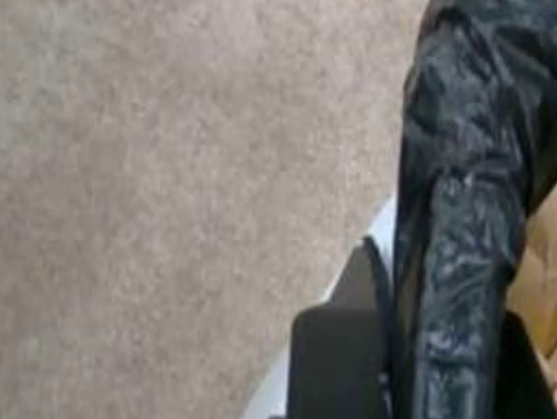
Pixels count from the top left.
**From where this photo was taken, how far away is the point at column 553, row 341? Round it.**
about 7 in

**How far does the camera sit from the point at column 53, row 192? Round it.**
about 18 in

**What's the distance to the point at column 473, row 230 from the camera position? Round it.**
about 4 in

